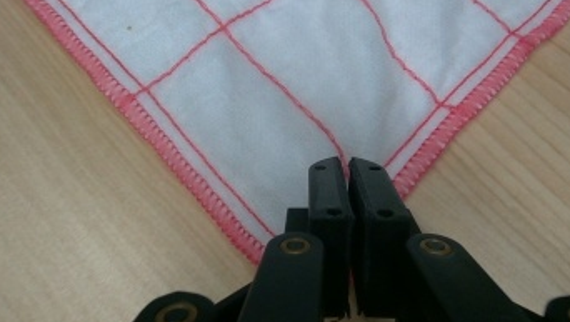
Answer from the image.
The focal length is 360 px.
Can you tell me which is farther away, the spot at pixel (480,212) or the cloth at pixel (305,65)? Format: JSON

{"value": "cloth at pixel (305,65)"}

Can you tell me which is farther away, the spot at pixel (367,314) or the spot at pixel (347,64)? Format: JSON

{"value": "spot at pixel (347,64)"}

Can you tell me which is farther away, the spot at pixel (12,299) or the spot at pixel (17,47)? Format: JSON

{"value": "spot at pixel (17,47)"}

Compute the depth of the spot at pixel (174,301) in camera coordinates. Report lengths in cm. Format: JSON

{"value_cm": 6.1}

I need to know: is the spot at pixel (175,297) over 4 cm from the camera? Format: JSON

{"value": true}

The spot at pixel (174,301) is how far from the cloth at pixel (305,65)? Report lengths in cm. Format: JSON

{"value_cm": 9.8}

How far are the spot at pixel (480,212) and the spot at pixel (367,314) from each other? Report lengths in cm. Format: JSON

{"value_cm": 6.1}

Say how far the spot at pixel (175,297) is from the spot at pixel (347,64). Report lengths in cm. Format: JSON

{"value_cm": 10.3}

